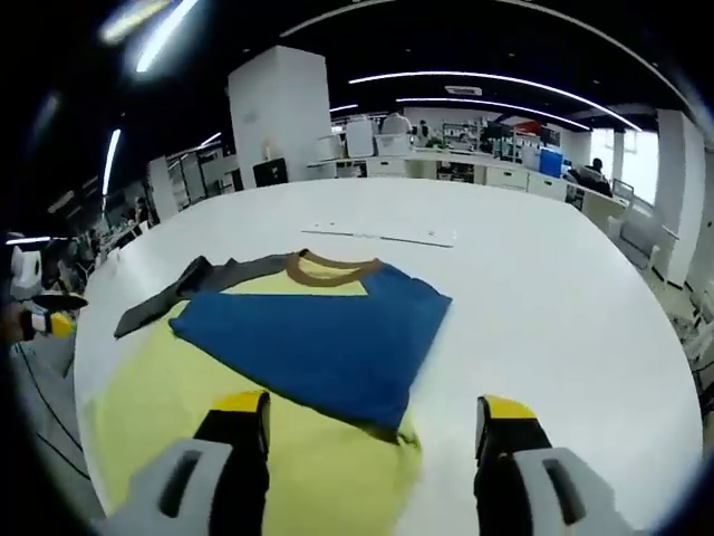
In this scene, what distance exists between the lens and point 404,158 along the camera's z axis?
196.9 centimetres

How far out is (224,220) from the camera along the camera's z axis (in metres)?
0.667

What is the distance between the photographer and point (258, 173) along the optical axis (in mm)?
2267

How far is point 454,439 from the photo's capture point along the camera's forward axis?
0.417ft

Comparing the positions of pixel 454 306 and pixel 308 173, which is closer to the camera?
pixel 454 306

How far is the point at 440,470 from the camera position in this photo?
0.362 ft

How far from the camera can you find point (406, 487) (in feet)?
0.341

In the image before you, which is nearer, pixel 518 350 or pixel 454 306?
pixel 518 350

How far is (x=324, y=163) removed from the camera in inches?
90.94

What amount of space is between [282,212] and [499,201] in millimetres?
628

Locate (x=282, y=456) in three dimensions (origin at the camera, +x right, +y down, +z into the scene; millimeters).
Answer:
(-58, 112, 122)

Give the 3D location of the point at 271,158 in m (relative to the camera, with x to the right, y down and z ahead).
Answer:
(-1.135, -1.531, 2.282)

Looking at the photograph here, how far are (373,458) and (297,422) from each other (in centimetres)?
6.0

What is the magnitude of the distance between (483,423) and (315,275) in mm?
262

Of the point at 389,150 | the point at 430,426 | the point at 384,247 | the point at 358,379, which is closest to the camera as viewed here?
the point at 430,426

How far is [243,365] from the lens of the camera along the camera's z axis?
18.4 cm

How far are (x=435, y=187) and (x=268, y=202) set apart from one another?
0.597m

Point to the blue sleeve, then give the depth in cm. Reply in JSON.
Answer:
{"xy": [318, 346], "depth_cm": 20.0}
